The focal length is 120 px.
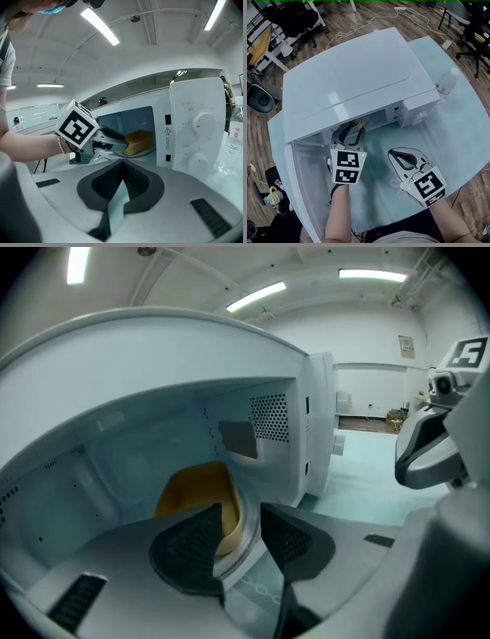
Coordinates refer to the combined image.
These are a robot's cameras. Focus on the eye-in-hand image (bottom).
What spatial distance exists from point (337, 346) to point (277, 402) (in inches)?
107.99

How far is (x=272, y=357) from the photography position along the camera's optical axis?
0.270 feet

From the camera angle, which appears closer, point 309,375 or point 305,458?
point 309,375

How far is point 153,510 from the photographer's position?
19.6cm

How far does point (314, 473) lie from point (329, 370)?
164 mm

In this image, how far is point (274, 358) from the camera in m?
0.084

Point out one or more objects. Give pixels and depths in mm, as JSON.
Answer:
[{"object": "yellow container", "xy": [195, 487], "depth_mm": 227}]

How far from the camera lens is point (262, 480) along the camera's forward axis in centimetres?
23.2

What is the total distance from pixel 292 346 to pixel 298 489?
0.197m

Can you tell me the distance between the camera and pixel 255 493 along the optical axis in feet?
0.688

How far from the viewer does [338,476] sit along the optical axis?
25.1cm

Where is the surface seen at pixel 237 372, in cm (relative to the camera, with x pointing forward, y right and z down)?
(6.3, -0.4, -3.9)

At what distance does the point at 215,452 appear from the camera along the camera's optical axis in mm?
329

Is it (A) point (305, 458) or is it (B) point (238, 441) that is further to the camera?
(B) point (238, 441)

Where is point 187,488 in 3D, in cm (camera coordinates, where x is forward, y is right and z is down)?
(22.2, -11.5, 9.2)

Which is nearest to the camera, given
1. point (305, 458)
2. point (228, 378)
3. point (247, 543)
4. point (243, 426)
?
point (228, 378)

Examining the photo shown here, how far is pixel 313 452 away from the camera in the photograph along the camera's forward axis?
0.181 m

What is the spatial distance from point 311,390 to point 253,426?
10.4cm
